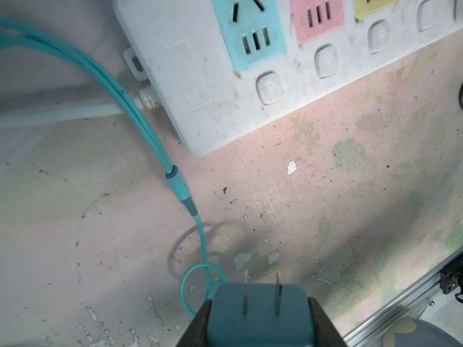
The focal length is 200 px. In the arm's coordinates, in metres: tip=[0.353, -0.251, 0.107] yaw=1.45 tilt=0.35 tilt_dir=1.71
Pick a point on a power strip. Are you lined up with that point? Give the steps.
Power strip: pixel (239, 60)
Spot straight below the gripper: (226, 213)
Gap right in the picture ≈ 0.007 m
Gap up in the picture ≈ 0.103 m
Picture right, in the arm's axes = (cos(yaw), sin(yaw)) = (cos(1.45), sin(1.45)) = (0.121, 0.993)
Picture up, in the arm's axes = (-sin(yaw), cos(yaw)) = (-0.993, 0.121)
Move = gap right * picture right + gap up * picture up = 0.007 * (0.121, 0.993) + 0.103 * (-0.993, 0.121) = (-0.101, 0.019) m
Goal = tip + move = (0.353, -0.251) + (-0.101, 0.019) = (0.252, -0.232) m
Distance to move = sqrt((-0.101)^2 + 0.019^2) = 0.103 m
Lined up (within 0.02 m)? 0.103 >= 0.02, so no
